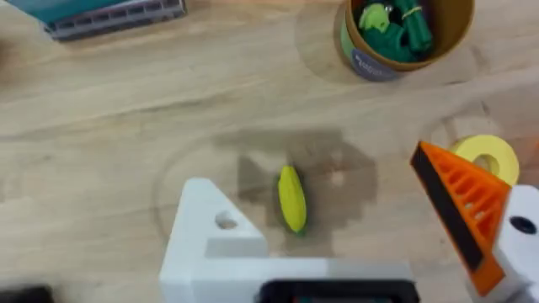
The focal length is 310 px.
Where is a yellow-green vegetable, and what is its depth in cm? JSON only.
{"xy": [291, 196], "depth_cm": 40.0}
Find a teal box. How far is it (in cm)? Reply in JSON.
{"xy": [110, 13], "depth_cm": 42.8}
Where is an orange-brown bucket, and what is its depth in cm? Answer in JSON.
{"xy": [404, 34], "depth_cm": 40.4}
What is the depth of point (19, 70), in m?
0.47
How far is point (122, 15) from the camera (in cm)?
44.3
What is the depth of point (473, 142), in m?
0.43
